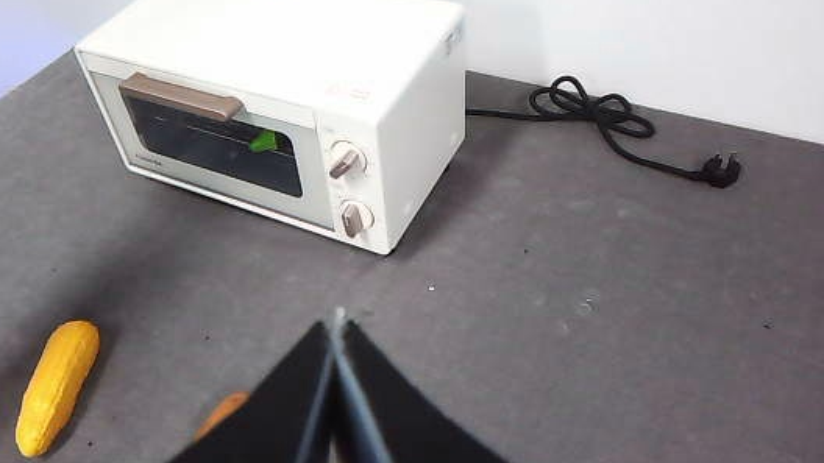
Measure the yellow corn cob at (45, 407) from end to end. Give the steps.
Actual span ≈ 12.9 cm
Edges: (25, 456), (83, 321)
Span in pixels = √((83 - 25)² + (456 - 321)²) = 147 px
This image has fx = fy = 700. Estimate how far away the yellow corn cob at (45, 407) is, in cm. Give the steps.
Depth = focal length · actual span / span in pixels = 700 · 12.9 / 147 = 61.4 cm
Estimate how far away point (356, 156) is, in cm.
63.3
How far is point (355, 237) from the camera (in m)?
0.72
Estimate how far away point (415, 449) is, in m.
0.08
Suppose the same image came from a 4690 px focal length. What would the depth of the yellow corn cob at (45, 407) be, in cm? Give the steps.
Depth = focal length · actual span / span in pixels = 4690 · 12.9 / 147 = 411.6 cm
